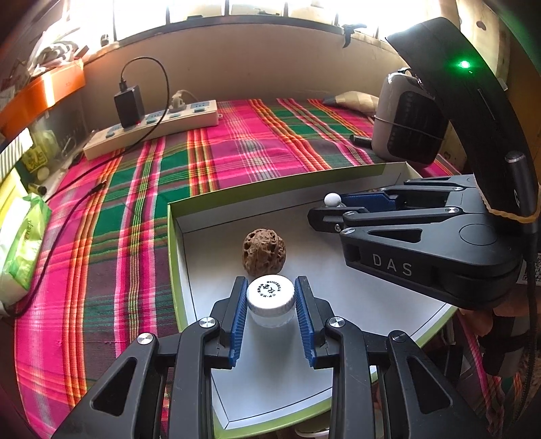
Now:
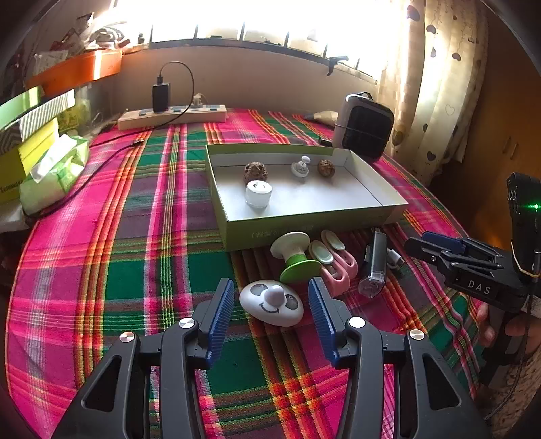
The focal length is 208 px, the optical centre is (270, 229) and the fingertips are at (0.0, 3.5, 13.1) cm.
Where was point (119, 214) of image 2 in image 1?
[81, 336]
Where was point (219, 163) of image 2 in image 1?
[201, 223]
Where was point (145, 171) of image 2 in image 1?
[102, 247]
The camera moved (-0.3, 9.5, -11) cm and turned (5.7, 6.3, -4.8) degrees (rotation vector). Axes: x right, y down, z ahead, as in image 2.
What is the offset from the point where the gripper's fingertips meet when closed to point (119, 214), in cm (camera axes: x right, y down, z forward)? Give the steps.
Same point in image 1: (81, 336)
Lens distortion: too large to triangulate
Depth ≈ 17.9 cm
Right of the camera ≈ -15.9 cm
Down from the camera ≈ -1.6 cm
From the fingertips = (right, down, depth) - fingertips = (-15.9, -1.6, 17.9) - (0.0, 3.5, 13.1) = (-15.9, -5.1, 4.8) cm
If I closed now, would that point be between the fingertips? no
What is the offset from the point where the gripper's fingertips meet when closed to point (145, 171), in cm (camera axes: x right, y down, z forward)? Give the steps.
Same point in image 1: (102, 247)
Lens distortion: too large to triangulate
Depth ≈ 23.8 cm
Right of the camera ≈ -16.8 cm
Down from the camera ≈ -7.9 cm
From the fingertips = (right, down, depth) - fingertips = (-16.8, -7.9, 23.8) - (0.0, 3.5, 13.1) = (-16.8, -11.4, 10.7) cm
If I closed now, would that point be between the fingertips? no
